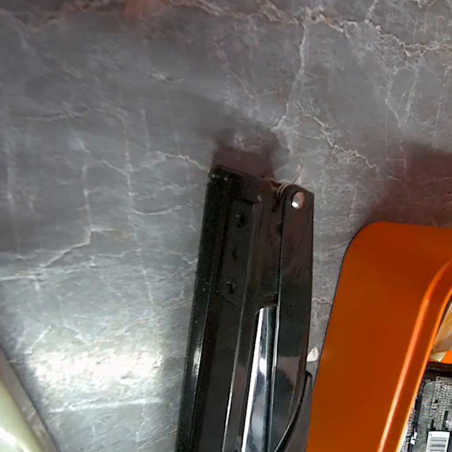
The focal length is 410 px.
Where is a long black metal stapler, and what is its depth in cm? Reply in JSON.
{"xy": [260, 280], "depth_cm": 15.1}
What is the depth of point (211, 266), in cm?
16.6
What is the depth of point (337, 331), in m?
0.221
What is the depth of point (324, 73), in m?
0.174
